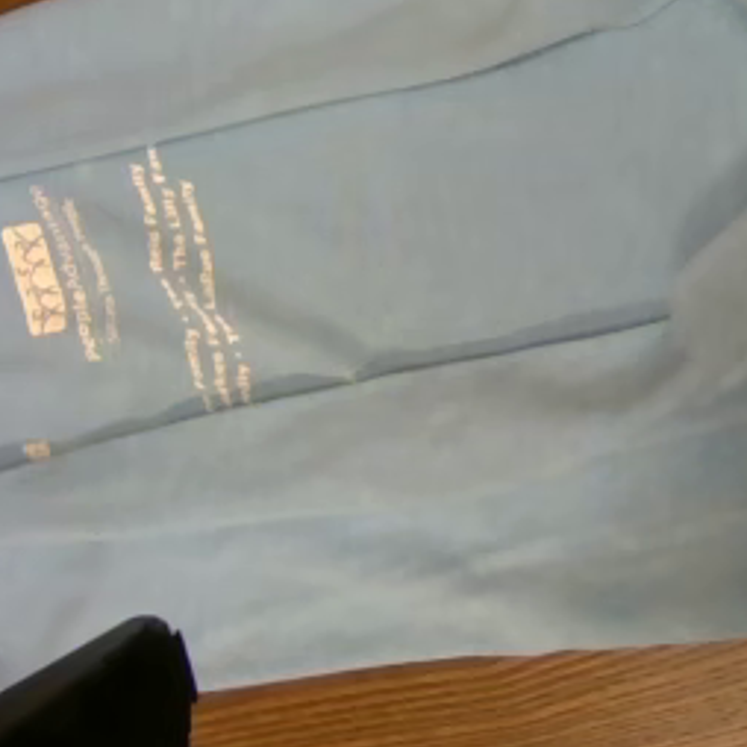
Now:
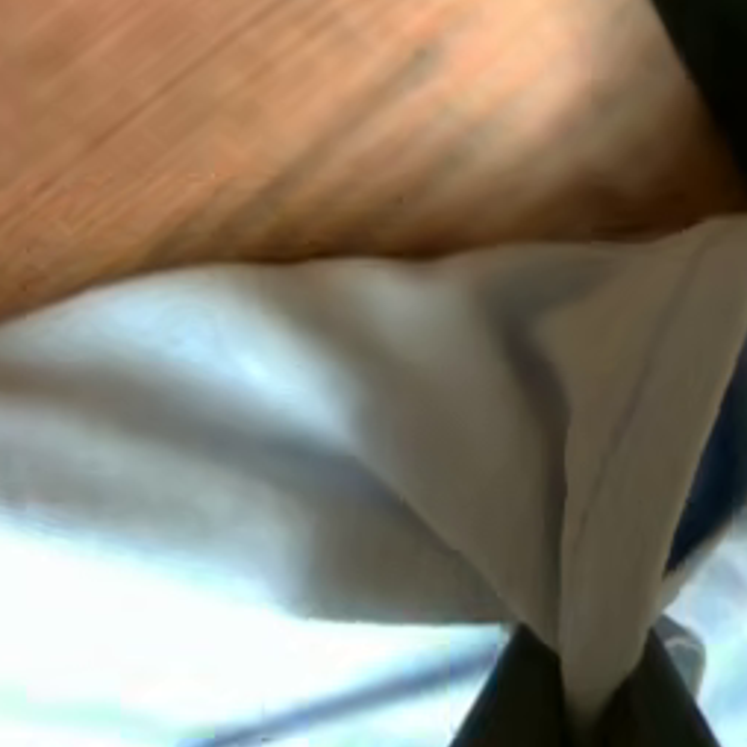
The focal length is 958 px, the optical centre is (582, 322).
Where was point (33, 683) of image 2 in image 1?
[285, 299]
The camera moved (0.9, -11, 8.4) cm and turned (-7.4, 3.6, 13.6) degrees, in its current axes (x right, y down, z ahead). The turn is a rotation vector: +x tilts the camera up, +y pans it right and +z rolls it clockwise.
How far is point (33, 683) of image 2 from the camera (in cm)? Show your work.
In image 1: (285, 299)
Lens distortion: small
With the camera's turn undone = (285, 299) rotated by (7.4, -3.6, -13.6) degrees = (204, 254)
Shift in y = 254 - 683 = -429 px
Pixels from centre = 254 - 322 = -68 px
Depth = (focal length * move down - pixels from centre * move ahead) / shift = (958 * (-11) - (-68) * 8.4) / (-429) = (-10538 - (-571.2)) / (-429) = -9966.8 / (-429) = 23.2 cm
